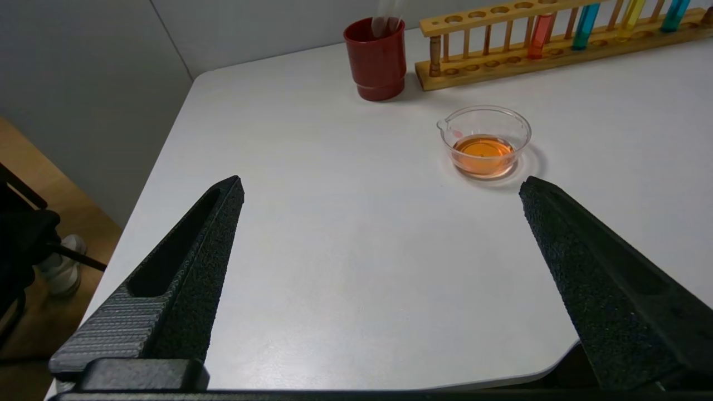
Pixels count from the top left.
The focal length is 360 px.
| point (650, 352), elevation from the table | 202 mm |
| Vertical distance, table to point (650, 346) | 203 mm |
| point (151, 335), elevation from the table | 221 mm |
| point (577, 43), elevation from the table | 18 mm |
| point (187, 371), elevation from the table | 221 mm |
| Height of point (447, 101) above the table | 0 mm |
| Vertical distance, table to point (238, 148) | 0 mm |
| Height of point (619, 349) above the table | 194 mm |
